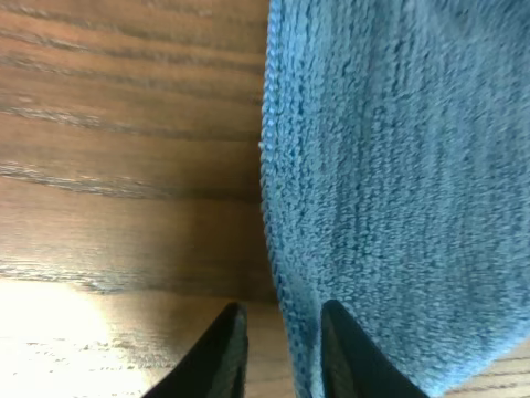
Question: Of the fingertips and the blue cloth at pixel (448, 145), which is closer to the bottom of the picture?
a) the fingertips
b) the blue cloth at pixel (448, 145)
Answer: a) the fingertips

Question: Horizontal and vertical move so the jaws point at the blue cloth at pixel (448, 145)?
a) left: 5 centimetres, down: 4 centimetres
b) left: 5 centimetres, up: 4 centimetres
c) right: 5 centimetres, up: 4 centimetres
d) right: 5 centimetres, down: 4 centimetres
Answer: c) right: 5 centimetres, up: 4 centimetres

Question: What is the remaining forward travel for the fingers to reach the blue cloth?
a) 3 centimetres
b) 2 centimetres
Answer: a) 3 centimetres

